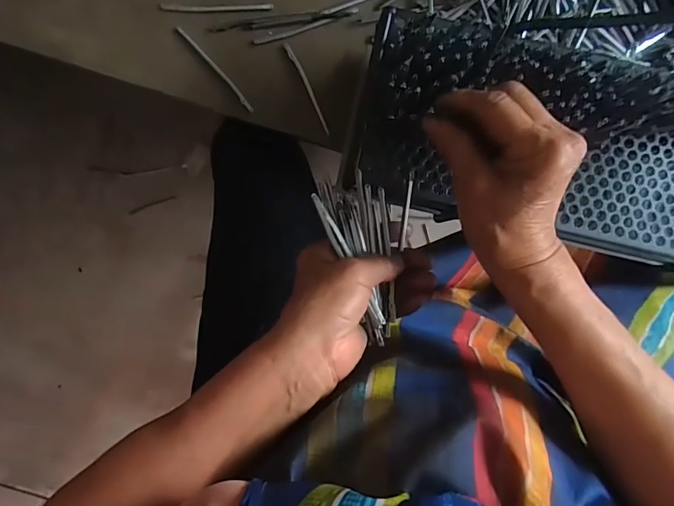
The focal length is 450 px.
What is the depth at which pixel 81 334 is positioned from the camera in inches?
38.09

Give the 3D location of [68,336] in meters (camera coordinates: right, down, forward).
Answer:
(-0.575, 0.179, 0.960)

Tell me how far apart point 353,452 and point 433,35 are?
0.290 metres

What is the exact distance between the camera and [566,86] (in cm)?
32.8

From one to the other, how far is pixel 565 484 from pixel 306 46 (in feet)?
1.363

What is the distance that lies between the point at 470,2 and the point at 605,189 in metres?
0.227

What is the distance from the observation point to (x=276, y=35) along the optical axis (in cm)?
43.9

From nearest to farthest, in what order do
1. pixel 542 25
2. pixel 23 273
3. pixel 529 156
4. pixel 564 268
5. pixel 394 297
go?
pixel 529 156 → pixel 564 268 → pixel 394 297 → pixel 542 25 → pixel 23 273

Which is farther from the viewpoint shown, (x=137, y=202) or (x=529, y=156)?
(x=137, y=202)

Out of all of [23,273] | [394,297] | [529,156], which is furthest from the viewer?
[23,273]

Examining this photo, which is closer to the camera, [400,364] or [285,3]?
[400,364]

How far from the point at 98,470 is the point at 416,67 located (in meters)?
0.339

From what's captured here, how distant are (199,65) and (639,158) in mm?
403

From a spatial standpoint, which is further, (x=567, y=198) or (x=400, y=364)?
(x=567, y=198)

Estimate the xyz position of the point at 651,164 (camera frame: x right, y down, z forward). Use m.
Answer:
(0.258, -0.073, 0.368)

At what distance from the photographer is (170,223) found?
38.67 inches

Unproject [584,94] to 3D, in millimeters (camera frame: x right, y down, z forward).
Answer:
(181, -116, 329)

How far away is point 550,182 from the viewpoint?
252 millimetres

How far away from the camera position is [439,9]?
1.450 ft

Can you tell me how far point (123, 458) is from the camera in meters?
0.272

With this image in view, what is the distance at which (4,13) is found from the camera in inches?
17.00

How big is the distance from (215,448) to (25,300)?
0.867 meters

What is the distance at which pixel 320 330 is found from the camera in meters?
0.280
